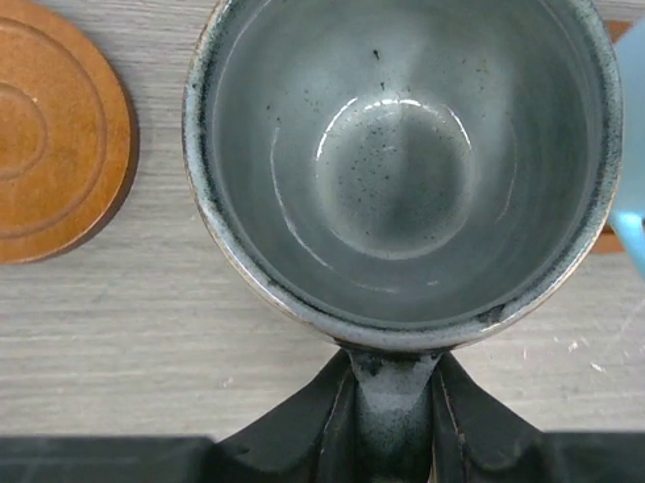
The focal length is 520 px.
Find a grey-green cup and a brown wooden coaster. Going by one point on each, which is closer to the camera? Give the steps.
Grey-green cup: at (403, 133), depth: about 12.8 cm
Brown wooden coaster: at (61, 120), depth: about 21.4 cm
Compare the depths: 12.8 < 21.4
Closer to the camera: grey-green cup
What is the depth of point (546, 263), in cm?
10.0
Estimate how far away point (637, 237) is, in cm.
21.8
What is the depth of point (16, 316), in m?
0.224
